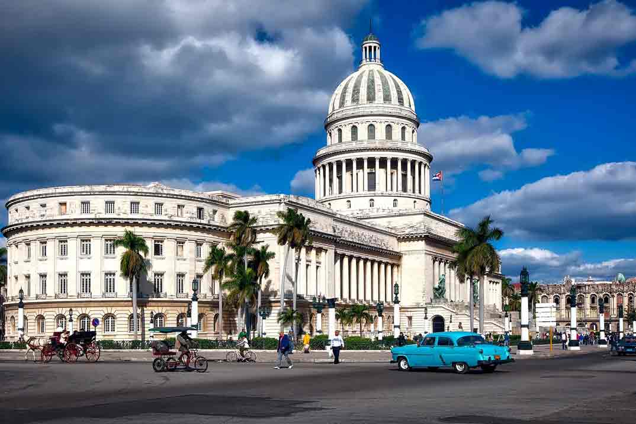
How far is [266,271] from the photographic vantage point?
7875cm

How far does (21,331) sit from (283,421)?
216 ft

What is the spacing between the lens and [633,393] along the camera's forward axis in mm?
23766

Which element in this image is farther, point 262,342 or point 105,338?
point 105,338

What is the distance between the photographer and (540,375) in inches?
1302

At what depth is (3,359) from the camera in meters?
50.8

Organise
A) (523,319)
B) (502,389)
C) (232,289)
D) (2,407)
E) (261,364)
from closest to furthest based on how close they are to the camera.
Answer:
(2,407), (502,389), (261,364), (523,319), (232,289)

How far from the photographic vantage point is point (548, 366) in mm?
41031

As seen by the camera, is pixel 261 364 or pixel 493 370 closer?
pixel 493 370

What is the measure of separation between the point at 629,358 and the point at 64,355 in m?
34.3

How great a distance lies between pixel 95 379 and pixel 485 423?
1884cm

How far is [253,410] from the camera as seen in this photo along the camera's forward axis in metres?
19.7

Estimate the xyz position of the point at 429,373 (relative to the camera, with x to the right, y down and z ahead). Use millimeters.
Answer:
(4779, 6908, 34906)

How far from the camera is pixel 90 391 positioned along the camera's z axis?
84.5 feet

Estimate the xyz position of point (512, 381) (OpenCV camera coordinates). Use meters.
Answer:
(6.99, 6.07, 29.30)

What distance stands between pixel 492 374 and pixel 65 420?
68.0 feet

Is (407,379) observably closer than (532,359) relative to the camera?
Yes

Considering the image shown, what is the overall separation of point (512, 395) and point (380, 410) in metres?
5.56

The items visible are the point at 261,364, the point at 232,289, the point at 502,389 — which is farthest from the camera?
the point at 232,289

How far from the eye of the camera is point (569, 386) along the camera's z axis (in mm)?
26516

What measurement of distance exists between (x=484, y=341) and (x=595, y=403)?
14362 millimetres

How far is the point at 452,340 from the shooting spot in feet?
114

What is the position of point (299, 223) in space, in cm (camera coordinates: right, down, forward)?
(-176, 109, 7675)
